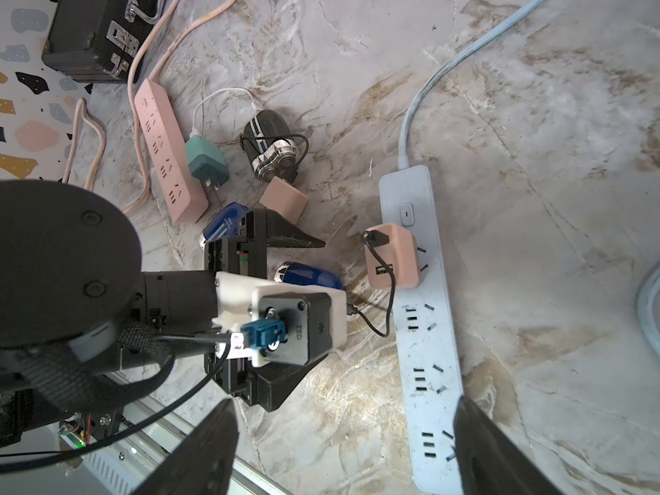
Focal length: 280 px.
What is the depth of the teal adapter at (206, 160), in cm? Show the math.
Physical span ≈ 5.0 cm
Endpoints: (194, 177), (217, 146)
Span in the image = sqrt((217 - 194)^2 + (177 - 146)^2) = 39 px
Depth = focal length * physical span / span in the image = 280 * 5.0 / 39 = 35.9 cm
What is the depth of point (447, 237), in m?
0.246
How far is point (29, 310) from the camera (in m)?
0.089
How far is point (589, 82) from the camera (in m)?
0.218
